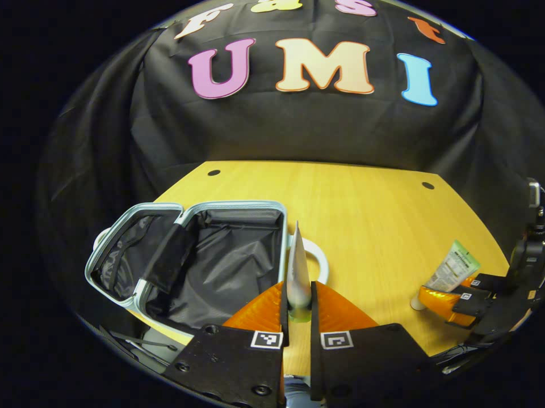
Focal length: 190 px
Question: between pixel (387, 241) and pixel (351, 308) which is further from camera
Answer: The more distant is pixel (387, 241).

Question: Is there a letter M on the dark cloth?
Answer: Yes, there is.

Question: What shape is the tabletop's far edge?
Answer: The tabletop's far edge is a nearly straight line.

Question: Kindly provide the distance between pixel (176, 136) and the open suitcase located at (206, 255).
Answer: It's about 72.5 centimetres.

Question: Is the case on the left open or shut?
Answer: It's open.

Question: Quick one: depth of the open suitcase located at (206, 255)?
Answer: Close to 34.1 centimetres.

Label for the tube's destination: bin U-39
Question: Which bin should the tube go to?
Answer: The tube should go to bin U-39.

